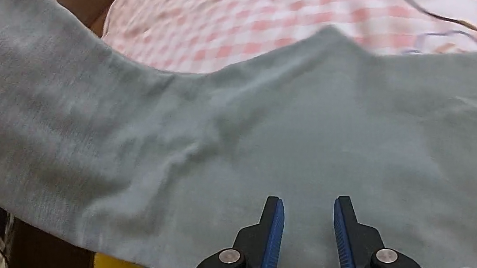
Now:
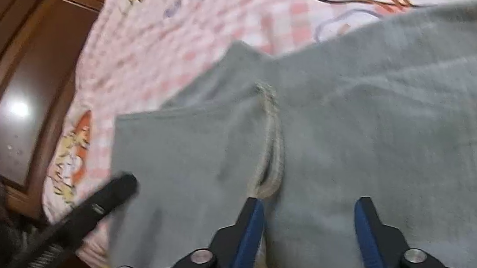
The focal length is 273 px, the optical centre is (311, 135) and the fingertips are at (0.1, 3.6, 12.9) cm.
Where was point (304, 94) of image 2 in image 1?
[418, 102]
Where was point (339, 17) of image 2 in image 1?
[443, 34]
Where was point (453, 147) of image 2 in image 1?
out of view
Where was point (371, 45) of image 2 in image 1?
out of view
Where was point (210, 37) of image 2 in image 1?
[286, 12]
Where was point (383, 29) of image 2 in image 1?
out of view
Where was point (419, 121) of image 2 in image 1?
out of view
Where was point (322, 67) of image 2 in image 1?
[439, 81]
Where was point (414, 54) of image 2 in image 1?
out of view
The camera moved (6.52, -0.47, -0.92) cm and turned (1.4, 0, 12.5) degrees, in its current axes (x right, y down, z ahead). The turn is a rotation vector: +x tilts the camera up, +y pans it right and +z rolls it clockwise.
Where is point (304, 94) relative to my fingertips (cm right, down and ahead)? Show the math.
Same point in image 1: (418, 102)
Lens distortion: small
With the camera's turn undone = (418, 102) rotated by (-1.4, 0, -12.5) degrees = (409, 86)
Shift in x = 409 - 304 = 105 px
Pixels from centre = 409 - 311 = 98 px
Depth = (focal length * move right - pixels from centre * move ahead) / shift = (273 * 6.52 - 98 * (-0.92)) / 105 = (1779.96 - (-90.16)) / 105 = 1870.12 / 105 = 17.8 cm
Right of the camera = (x - centre x) * depth / focal length = (304 - 311) * 17.8 / 273 = -0.5 cm
Down from the camera = (y - centre y) * depth / focal length = (94 - 135) * 17.8 / 273 = -2.7 cm
From the fingertips = (right, down, depth) - fingertips = (-0.5, -2.7, 17.8) - (0.1, 3.6, 12.9) = (-0.6, -6.3, 4.9) cm
Between the fingers? no
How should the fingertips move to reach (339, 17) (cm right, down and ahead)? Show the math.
Same point in image 1: (443, 34)
Lens distortion: too large to triangulate
Estimated depth ≈ 20.7 cm
Right of the camera ≈ 2.3 cm
Down from the camera ≈ -9.5 cm
From the fingertips = (right, down, depth) - fingertips = (2.3, -9.5, 20.7) - (0.1, 3.6, 12.9) = (2.2, -13.1, 7.8) cm
Between the fingers? no
